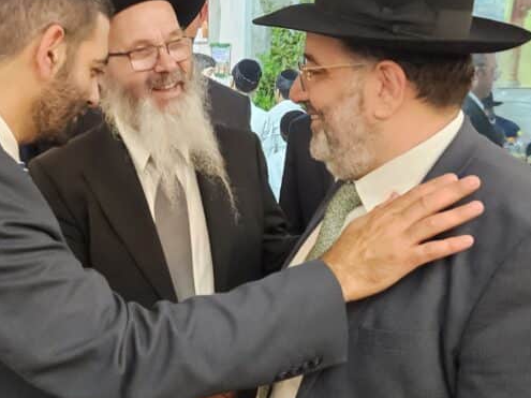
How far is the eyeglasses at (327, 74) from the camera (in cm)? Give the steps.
Opposite edges: (293, 90), (368, 62)
Real size ≈ 10.1 cm
Size in pixels = √((368 - 293)² + (90 - 62)²) = 80 px
Focal length ≈ 730 px
Distance = focal length · real size / size in pixels = 730 · 10.1 / 80 = 92.2 cm
